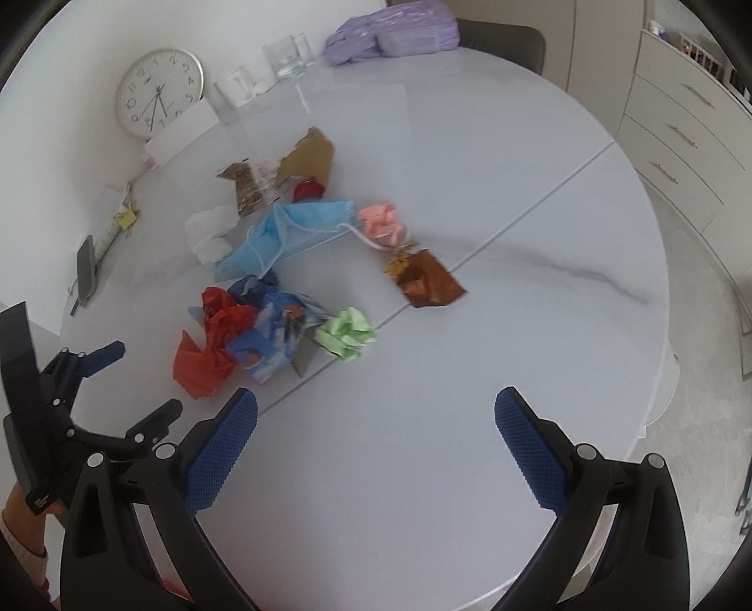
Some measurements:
Counting pixel columns from the left edge, does the brown foil wrapper sit in a lower-numbered column than the pale blue face mask? no
Which way, left or right, should the view swing so the shot moves off the pale blue face mask and onto the brown foil wrapper? right
